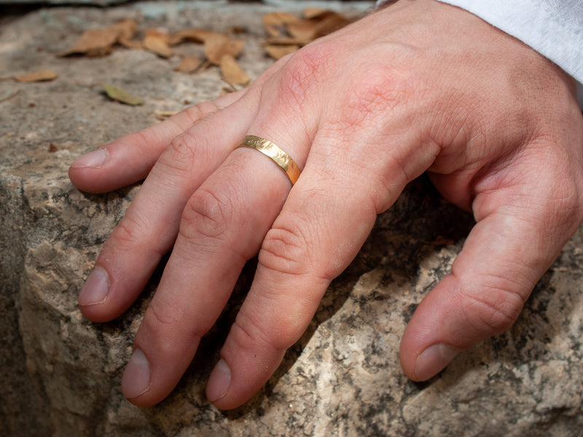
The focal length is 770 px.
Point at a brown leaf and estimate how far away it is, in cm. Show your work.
Location: (94, 42)
Opposite edges: (61, 54), (119, 33)
Size in pixels = √((119 − 61)² + (54 − 33)²) = 62 px
True size ≈ 2.9 cm
Depth = focal length × true size ÷ size in pixels = 770 × 2.9 ÷ 62 = 36.0 cm
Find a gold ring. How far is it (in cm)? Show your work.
Location: (273, 155)
Opposite edges: (247, 135), (299, 174)
Size in pixels = √((299 − 247)² + (174 − 135)²) = 65 px
True size ≈ 1.9 cm
Depth = focal length × true size ÷ size in pixels = 770 × 1.9 ÷ 65 = 22.5 cm
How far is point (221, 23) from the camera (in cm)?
40.1
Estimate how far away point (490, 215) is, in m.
0.232
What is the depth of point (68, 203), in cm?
25.4
